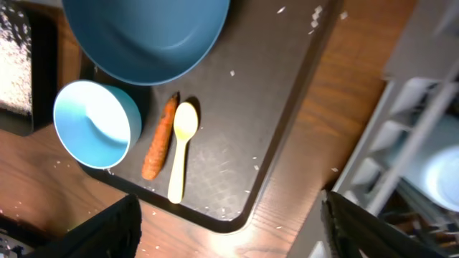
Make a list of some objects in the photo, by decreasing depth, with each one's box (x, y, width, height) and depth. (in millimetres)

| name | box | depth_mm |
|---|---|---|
| light blue cup | [54, 80, 87, 89] | 359 |
| orange carrot | [142, 93, 36, 87] | 324 |
| black baking tray | [0, 1, 57, 135] | 318 |
| yellow spoon | [168, 102, 30, 102] | 310 |
| blue bowl | [62, 0, 168, 85] | 307 |
| black baking tray | [80, 0, 261, 233] | 293 |

